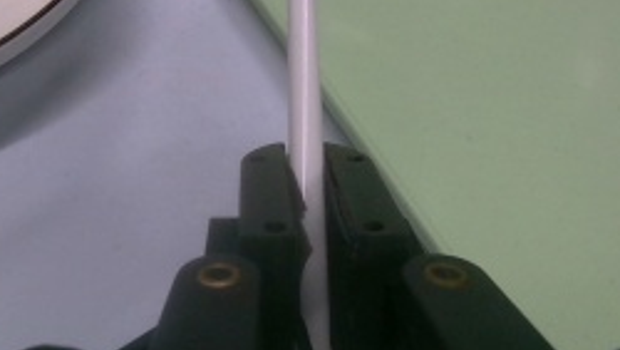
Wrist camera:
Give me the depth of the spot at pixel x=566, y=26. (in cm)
Approx. 21.7 centimeters
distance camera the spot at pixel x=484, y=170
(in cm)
Approx. 18.1 centimeters
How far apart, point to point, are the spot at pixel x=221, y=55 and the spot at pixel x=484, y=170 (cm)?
Approx. 9.5 centimeters
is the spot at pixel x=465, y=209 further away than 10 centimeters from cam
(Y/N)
Y
